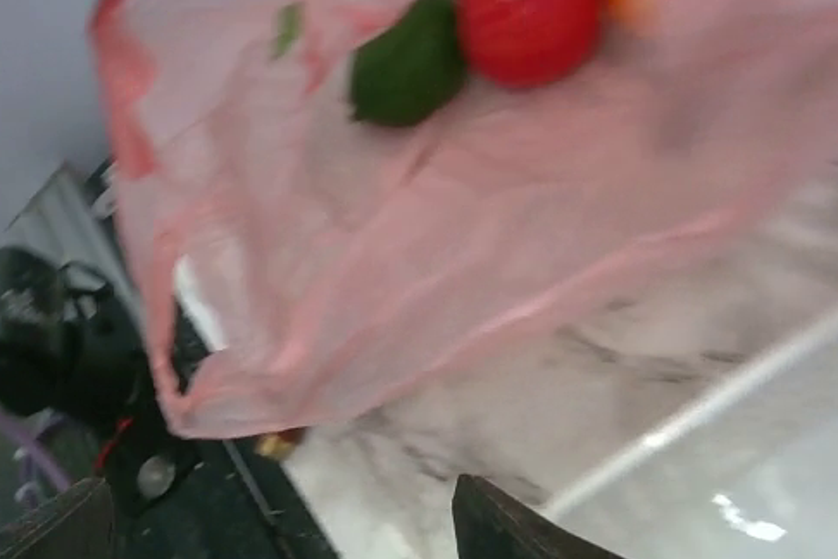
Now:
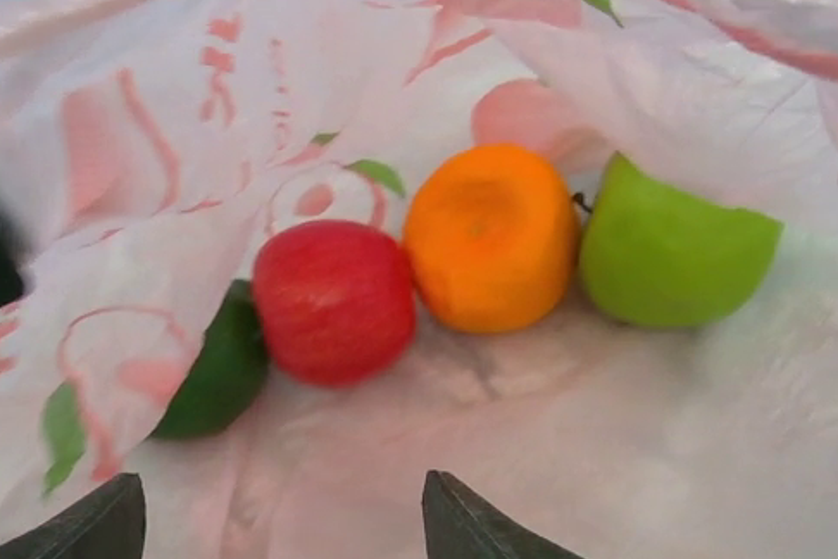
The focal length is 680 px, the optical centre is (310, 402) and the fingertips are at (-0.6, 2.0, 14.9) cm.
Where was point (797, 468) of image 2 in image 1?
out of view
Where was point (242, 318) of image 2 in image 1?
[447, 17]
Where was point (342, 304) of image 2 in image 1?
out of view
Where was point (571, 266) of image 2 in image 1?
out of view
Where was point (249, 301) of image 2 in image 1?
[455, 2]
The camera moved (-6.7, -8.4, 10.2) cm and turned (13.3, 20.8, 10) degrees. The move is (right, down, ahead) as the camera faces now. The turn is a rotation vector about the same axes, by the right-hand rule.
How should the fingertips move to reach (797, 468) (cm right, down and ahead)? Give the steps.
Match in image 1: out of view, so can't triangulate
Estimated depth ≈ 26.6 cm
Right of the camera ≈ 19.4 cm
Down from the camera ≈ 2.6 cm
Offset = (right, down, depth) - fingertips = (19.4, 2.6, 26.6) - (-0.6, 2.0, 14.9) = (20.0, 0.6, 11.7) cm
Between the fingers? no
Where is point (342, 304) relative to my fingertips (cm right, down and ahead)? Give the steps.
Match in image 1: out of view, so can't triangulate
Estimated depth ≈ 28.7 cm
Right of the camera = (x - centre x) × depth / focal length = (342 - 310) × 28.7 / 680 = 1.4 cm
Down from the camera = (y - centre y) × depth / focal length = (304 - 402) × 28.7 / 680 = -4.1 cm
Offset = (right, down, depth) - fingertips = (1.4, -4.1, 28.7) - (-0.6, 2.0, 14.9) = (2.0, -6.1, 13.8) cm
Between the fingers? no
